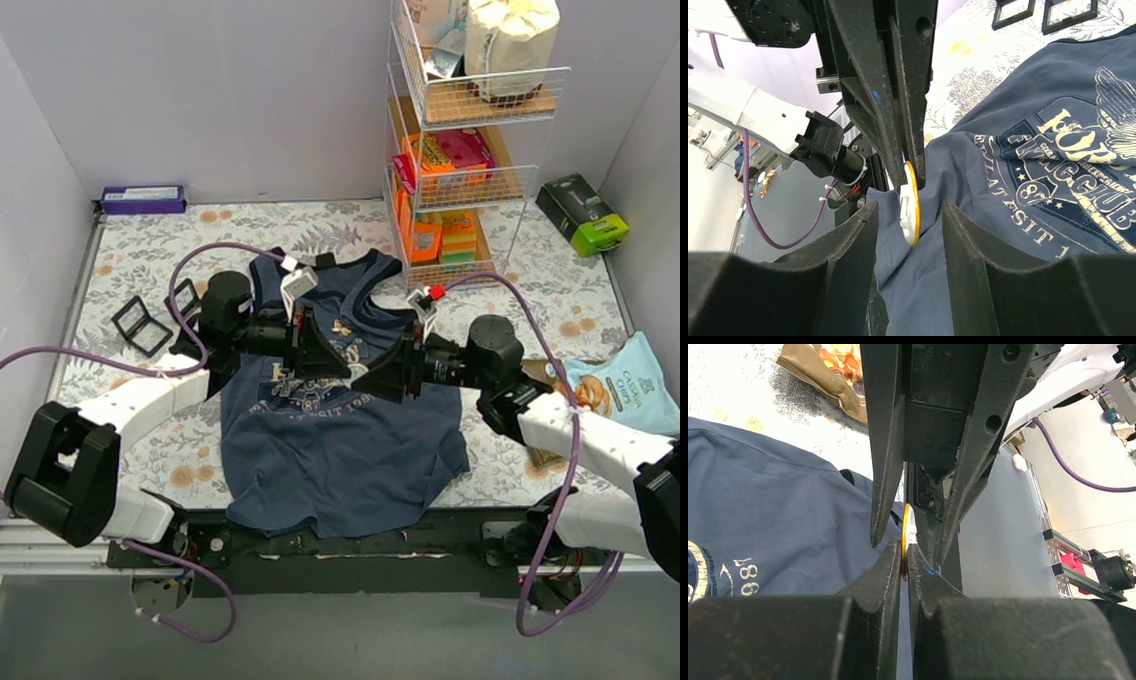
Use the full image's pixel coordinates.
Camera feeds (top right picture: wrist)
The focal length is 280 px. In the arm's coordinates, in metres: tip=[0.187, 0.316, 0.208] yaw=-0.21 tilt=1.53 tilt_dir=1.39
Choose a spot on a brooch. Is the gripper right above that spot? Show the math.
Brooch: at (911, 203)
Where the gripper would land: (909, 206)
Error right in the picture ≈ 0.012 m
Error up in the picture ≈ -0.010 m
Picture right, in the arm's axes = (cos(yaw), sin(yaw)) = (cos(-0.21), sin(-0.21)) = (0.978, -0.208)
Picture up, in the arm's axes = (-sin(yaw), cos(yaw)) = (0.208, 0.978)
Move = error right × picture right + error up × picture up = 0.012 × (0.978, -0.208) + (-0.010) × (0.208, 0.978) = (0.010, -0.012) m
New position = tip + move = (0.187, 0.316) + (0.010, -0.012) = (0.197, 0.304) m
Distance to move = √(0.010² + (-0.012)²) = 0.016 m
Lined up (within 0.02 m)? 0.016 < 0.02, so yes
